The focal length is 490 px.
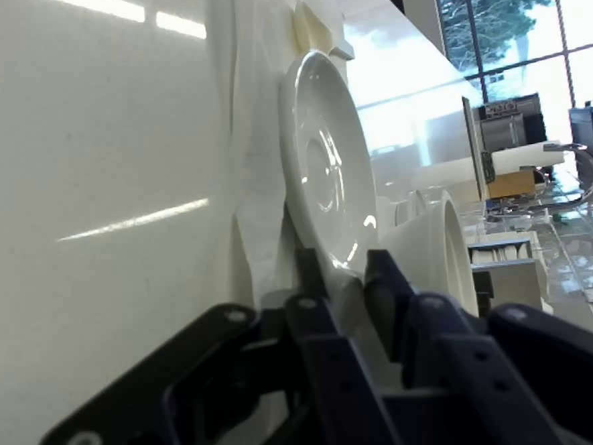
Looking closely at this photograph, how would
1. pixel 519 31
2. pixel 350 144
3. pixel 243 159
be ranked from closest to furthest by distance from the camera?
pixel 243 159, pixel 350 144, pixel 519 31

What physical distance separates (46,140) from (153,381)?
5.9 centimetres

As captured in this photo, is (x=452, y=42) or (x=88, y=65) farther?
(x=452, y=42)

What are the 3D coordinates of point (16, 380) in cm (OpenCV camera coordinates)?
(-5.5, 3.1, 9.2)

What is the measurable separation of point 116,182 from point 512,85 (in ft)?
16.126

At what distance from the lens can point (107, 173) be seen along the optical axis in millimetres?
123

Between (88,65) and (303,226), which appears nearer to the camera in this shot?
(88,65)

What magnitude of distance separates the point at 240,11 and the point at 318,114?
0.237 ft

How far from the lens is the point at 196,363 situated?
3.98 inches

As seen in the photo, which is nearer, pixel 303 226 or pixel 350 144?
pixel 303 226

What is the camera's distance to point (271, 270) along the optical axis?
0.621 feet

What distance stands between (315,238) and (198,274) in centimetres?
7.0

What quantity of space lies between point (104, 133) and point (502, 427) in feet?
0.354

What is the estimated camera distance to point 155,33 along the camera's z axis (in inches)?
5.90

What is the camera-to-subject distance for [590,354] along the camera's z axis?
110 millimetres

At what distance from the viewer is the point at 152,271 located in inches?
5.20

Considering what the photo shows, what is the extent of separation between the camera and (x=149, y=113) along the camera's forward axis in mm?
141

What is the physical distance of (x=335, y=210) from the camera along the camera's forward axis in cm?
25.5

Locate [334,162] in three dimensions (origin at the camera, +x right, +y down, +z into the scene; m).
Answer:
(0.020, -0.033, 0.269)

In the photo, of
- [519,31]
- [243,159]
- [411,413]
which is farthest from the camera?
[519,31]

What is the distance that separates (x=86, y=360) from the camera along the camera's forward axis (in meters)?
0.108

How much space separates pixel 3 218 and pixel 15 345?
0.025m

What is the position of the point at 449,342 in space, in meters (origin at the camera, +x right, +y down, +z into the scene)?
(0.032, 0.025, 0.105)
